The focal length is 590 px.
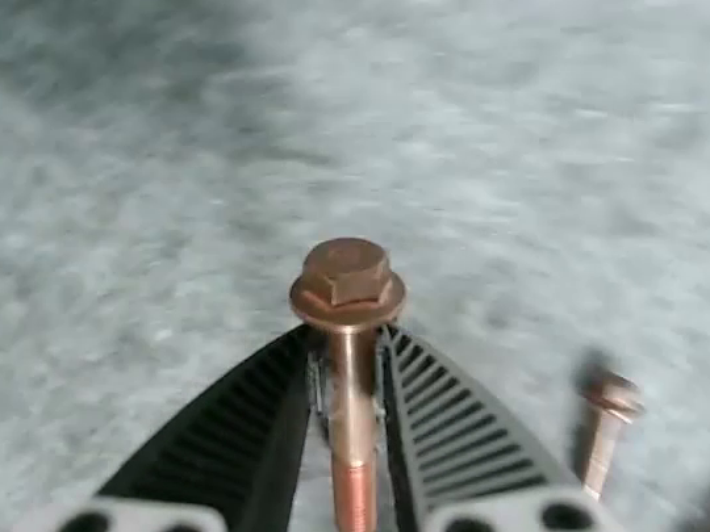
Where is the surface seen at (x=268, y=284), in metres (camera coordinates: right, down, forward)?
(-0.026, 0.005, 0.176)

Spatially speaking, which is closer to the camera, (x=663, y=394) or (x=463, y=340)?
(x=463, y=340)

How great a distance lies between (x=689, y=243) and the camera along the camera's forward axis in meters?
0.21

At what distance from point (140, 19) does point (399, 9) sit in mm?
70

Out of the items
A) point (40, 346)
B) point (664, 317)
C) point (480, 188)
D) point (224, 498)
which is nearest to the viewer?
point (224, 498)

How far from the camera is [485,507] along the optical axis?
0.08 meters

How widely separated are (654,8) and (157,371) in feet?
0.62

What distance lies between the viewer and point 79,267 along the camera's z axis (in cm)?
16.0

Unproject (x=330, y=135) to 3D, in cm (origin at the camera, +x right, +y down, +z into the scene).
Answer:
(-0.7, -3.8, 17.0)

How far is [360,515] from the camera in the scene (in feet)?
0.47

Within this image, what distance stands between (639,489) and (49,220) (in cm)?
23.0

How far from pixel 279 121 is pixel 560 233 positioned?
0.10 meters

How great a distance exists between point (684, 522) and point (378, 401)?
193 millimetres

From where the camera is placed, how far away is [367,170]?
17.6 cm

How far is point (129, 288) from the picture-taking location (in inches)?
6.49

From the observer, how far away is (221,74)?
158 millimetres

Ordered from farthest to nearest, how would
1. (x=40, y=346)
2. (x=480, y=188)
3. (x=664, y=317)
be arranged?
1. (x=664, y=317)
2. (x=480, y=188)
3. (x=40, y=346)

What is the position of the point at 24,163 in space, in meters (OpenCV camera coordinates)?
(-0.084, -0.026, 0.150)

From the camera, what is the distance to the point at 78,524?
7.4cm

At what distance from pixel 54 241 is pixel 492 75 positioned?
0.438 ft

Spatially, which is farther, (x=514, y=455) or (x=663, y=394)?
(x=663, y=394)

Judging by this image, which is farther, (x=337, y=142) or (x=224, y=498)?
(x=337, y=142)

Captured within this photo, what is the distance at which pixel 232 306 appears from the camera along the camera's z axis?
174mm
